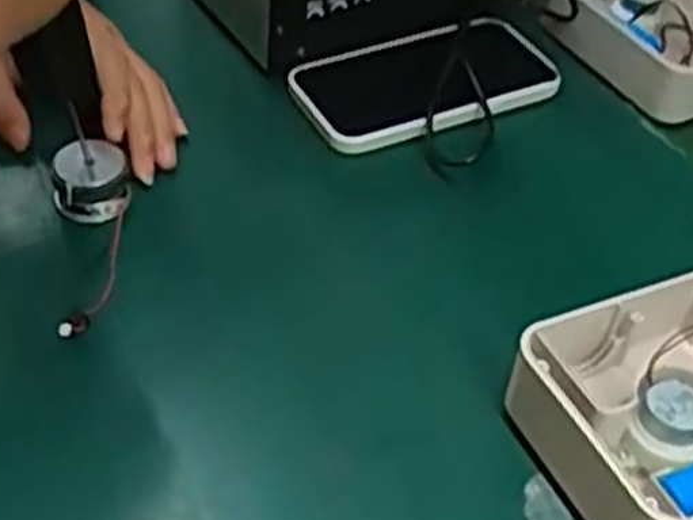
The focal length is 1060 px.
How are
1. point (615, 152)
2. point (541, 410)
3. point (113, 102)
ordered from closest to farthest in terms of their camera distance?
point (541, 410) → point (113, 102) → point (615, 152)

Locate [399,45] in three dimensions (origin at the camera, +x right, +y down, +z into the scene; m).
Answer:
(0.032, -0.130, 0.641)

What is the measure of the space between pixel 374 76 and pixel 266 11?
0.08 m

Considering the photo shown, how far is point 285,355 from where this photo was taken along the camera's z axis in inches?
20.19

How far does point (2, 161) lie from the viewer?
0.58m

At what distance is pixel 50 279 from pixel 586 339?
0.820 ft

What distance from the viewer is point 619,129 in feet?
2.00

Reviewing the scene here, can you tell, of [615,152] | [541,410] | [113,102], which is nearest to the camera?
[541,410]

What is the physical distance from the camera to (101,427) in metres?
0.45

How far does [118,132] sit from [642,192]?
27.8cm

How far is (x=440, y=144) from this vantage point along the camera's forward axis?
594mm

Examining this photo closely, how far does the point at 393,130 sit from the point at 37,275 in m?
0.21

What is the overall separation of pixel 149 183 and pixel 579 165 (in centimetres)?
23.1

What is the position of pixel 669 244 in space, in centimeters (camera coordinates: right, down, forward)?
(16.2, -0.9, 55.5)

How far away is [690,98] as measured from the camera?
0.63 meters

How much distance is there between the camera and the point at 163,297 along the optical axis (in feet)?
1.59

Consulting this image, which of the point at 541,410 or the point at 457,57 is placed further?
the point at 457,57

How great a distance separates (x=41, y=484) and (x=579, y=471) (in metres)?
0.22

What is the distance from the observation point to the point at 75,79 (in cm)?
54.6

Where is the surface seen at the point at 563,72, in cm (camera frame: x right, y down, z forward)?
(12.6, -11.0, 63.0)

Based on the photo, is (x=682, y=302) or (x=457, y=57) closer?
(x=682, y=302)

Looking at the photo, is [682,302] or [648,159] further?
[648,159]

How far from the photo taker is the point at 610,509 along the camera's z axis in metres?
0.40
